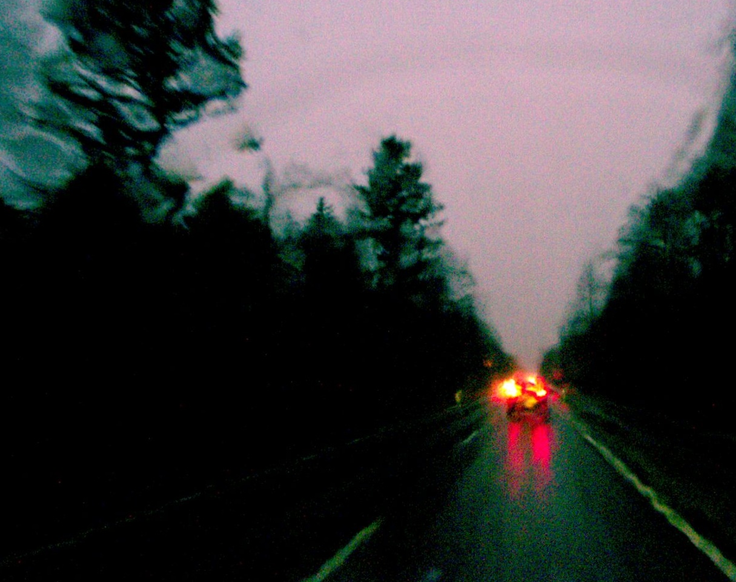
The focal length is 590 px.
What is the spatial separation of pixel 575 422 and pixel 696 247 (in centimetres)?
1293

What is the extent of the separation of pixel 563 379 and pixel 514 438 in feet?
86.5

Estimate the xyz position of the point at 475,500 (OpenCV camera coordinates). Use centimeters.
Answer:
(135, 264, 717)

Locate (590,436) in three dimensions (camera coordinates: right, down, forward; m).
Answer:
(6.02, 3.87, 14.87)

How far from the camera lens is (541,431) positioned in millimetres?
21912

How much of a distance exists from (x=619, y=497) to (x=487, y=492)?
1761 mm

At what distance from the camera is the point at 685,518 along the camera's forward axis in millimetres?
5601

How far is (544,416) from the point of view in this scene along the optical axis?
72.1ft

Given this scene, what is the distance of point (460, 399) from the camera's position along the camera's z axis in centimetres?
4855

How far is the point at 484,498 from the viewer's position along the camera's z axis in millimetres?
7183

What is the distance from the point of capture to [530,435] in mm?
22064

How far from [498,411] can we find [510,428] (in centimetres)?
85

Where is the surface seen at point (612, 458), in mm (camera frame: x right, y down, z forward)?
(4581, 3095, 10160)

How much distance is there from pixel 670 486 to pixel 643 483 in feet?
1.49

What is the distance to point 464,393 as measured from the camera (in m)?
48.4

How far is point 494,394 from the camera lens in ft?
74.5

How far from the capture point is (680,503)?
19.7 ft
